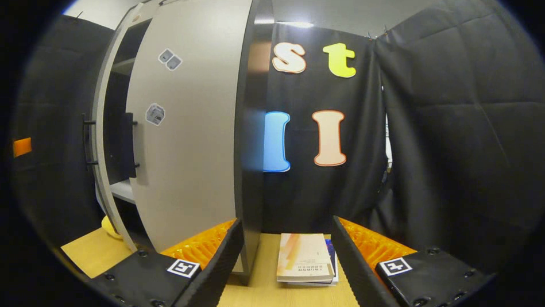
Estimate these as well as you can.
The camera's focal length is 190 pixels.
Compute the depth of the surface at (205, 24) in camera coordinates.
26.7 cm

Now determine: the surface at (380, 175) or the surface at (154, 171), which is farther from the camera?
the surface at (380, 175)

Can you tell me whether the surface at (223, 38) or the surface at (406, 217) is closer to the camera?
the surface at (223, 38)

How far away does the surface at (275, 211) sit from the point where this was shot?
87.4 cm

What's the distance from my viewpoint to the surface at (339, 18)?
100.9 cm

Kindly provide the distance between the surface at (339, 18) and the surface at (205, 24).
138.0 cm

